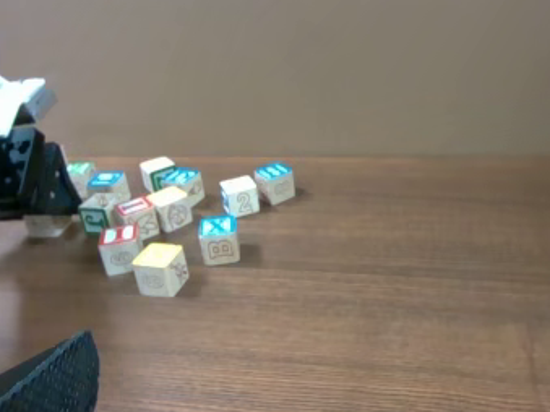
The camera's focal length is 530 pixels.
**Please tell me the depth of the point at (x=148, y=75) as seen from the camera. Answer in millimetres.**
About 645mm

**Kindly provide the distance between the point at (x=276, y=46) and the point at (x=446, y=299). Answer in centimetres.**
About 34.6cm

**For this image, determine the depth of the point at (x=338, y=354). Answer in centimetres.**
About 34.9cm

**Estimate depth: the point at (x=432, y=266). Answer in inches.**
About 16.3in

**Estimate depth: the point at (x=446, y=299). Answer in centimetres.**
About 37.8cm

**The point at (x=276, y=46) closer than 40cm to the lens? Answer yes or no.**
No

